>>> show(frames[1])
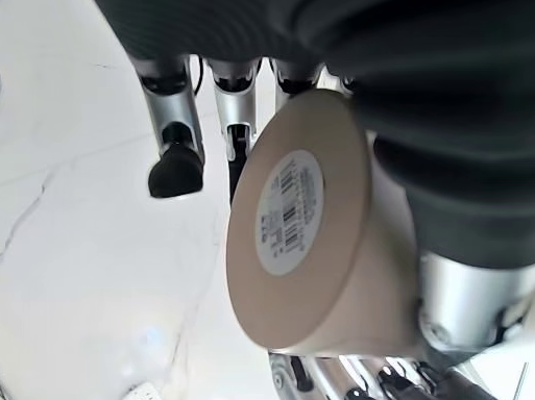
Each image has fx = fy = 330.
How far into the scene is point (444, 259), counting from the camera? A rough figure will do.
3 inches
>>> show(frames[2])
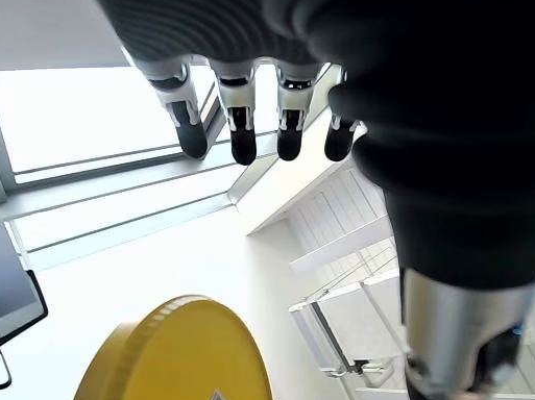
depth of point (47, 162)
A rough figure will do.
74 inches
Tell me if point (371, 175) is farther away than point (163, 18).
No
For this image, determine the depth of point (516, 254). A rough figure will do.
2 inches
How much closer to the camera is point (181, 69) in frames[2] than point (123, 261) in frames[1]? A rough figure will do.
27 inches
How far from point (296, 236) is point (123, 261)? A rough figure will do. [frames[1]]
32 inches
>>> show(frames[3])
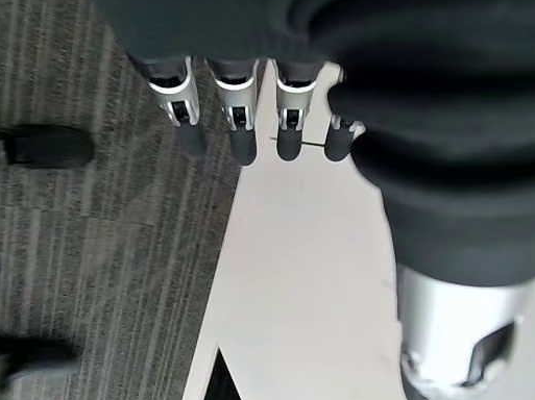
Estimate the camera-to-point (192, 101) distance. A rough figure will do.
5 inches
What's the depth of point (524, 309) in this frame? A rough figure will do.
7 inches
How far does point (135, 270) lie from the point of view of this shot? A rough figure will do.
25 inches
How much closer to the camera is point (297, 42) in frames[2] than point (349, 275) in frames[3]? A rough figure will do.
9 inches
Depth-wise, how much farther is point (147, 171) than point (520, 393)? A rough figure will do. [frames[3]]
17 inches
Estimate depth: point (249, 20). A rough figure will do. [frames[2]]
3 inches
